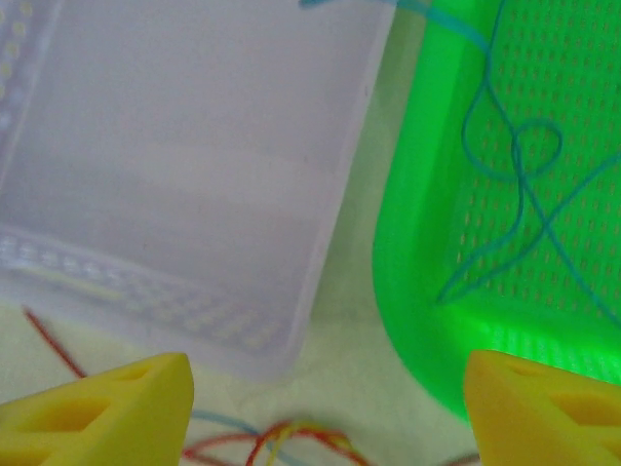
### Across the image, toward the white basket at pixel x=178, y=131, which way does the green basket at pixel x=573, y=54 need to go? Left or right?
left

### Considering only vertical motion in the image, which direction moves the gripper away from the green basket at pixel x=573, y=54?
down

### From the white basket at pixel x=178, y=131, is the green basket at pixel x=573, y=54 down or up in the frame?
up

